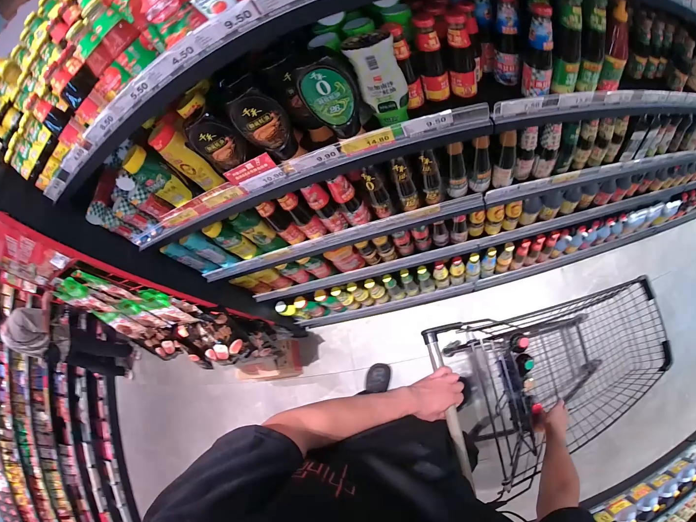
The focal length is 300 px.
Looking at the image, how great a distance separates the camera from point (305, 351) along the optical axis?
5.433 feet

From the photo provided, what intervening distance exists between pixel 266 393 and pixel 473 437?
120.0 centimetres

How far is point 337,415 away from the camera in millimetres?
406

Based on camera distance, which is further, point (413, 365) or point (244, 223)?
point (413, 365)

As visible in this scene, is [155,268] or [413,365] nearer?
[155,268]

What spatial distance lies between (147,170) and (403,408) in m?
0.649

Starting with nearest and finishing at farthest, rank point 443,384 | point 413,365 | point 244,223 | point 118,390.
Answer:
point 443,384 < point 244,223 < point 413,365 < point 118,390

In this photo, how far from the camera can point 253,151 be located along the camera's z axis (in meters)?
0.499

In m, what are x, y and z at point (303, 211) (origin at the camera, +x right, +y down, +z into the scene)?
(-0.109, -0.120, 0.721)

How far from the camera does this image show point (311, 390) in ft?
5.065

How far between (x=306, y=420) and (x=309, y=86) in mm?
481

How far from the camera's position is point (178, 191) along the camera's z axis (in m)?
0.547

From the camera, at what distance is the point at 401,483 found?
275mm

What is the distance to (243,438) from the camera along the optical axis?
284mm

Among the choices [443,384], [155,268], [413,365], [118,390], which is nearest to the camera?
[443,384]

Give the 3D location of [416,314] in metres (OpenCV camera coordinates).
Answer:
(0.371, 0.288, 1.579)

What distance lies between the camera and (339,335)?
5.470 feet

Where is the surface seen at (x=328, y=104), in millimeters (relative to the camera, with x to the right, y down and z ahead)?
(-33, -241, 419)

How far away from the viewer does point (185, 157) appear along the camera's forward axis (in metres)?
0.481

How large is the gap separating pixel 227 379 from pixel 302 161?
1813 mm

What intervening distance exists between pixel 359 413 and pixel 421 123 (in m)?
0.490

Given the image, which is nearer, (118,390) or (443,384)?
(443,384)

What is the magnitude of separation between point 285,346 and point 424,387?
111.2cm
